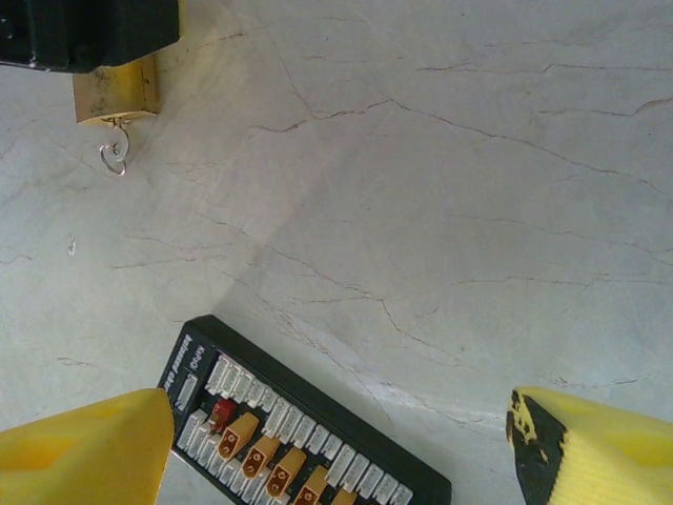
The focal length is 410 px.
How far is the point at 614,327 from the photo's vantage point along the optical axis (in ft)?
0.51

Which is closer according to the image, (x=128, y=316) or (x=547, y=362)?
(x=547, y=362)

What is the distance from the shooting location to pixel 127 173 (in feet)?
0.75

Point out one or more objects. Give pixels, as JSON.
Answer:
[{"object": "small wire ring", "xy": [114, 156]}]

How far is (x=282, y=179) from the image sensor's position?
0.20 metres

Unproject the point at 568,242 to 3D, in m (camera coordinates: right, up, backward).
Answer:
(0.091, 0.004, -0.158)

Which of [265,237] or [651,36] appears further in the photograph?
[265,237]

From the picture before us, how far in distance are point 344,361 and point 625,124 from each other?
0.15m

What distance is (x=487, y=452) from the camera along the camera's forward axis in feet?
0.57

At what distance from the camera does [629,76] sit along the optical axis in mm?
147

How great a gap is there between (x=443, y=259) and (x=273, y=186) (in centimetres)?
8.6

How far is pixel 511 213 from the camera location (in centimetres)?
16.4

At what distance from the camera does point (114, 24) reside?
0.14 metres

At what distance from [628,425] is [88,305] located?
263mm

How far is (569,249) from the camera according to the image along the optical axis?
0.517ft

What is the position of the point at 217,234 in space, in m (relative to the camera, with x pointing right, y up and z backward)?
(-0.058, 0.010, -0.211)

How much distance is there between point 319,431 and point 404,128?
0.14 m
